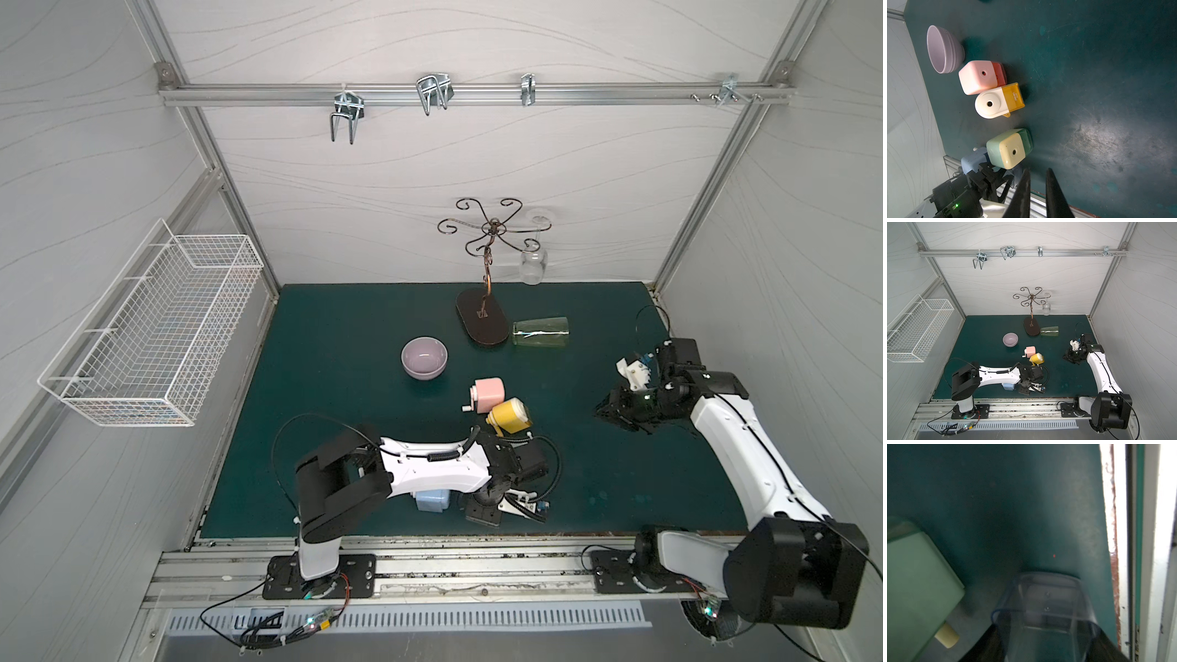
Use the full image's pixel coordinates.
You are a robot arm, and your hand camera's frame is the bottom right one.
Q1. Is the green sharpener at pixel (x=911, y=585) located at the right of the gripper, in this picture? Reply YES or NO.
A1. NO

